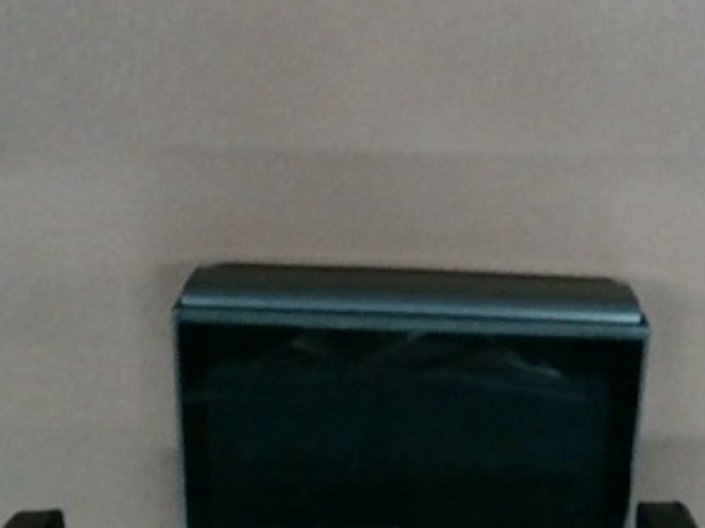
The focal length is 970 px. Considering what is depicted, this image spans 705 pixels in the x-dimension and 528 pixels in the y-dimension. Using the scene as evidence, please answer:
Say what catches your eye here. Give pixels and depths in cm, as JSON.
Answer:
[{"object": "phone", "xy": [409, 509], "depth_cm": 15.2}]

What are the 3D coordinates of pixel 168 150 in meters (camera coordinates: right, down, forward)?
(-0.029, -0.018, 0.152)

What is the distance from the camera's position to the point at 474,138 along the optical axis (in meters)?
0.148

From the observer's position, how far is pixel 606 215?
0.493 feet

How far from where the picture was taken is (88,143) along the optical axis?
153 mm

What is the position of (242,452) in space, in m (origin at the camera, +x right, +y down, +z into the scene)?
(-0.016, 0.028, 0.151)

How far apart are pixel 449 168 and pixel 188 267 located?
45 mm

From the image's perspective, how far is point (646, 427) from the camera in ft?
0.533

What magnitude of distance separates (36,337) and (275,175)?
4.9cm

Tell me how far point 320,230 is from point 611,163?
0.155ft

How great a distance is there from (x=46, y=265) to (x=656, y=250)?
0.098 meters

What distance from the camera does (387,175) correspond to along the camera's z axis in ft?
0.495

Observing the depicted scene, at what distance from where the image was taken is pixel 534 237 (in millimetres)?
153

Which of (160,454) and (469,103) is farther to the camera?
(160,454)

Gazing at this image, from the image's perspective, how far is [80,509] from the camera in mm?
175

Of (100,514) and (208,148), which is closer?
(208,148)

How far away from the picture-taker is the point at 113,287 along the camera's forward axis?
16.1cm
